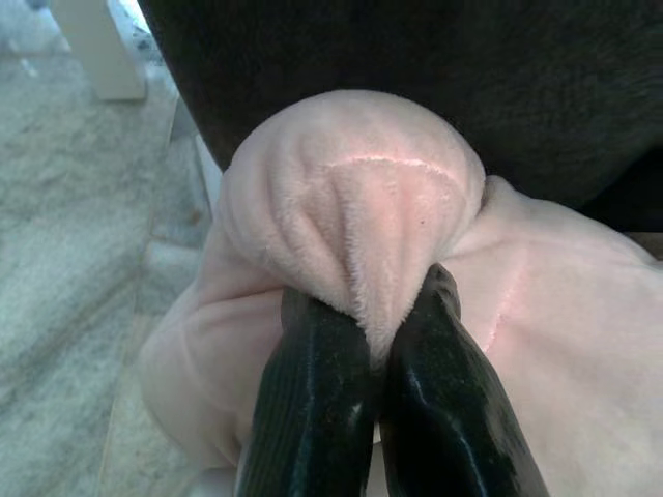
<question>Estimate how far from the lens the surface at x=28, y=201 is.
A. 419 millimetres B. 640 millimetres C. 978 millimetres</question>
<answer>A. 419 millimetres</answer>
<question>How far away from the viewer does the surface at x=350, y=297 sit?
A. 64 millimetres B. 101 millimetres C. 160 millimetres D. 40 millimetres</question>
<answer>A. 64 millimetres</answer>
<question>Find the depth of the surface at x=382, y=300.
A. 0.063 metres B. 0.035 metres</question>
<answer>A. 0.063 metres</answer>
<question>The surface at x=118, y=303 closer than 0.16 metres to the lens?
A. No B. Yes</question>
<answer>A. No</answer>
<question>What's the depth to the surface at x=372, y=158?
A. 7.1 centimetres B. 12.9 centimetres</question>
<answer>A. 7.1 centimetres</answer>
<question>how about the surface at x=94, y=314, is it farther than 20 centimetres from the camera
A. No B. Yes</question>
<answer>B. Yes</answer>
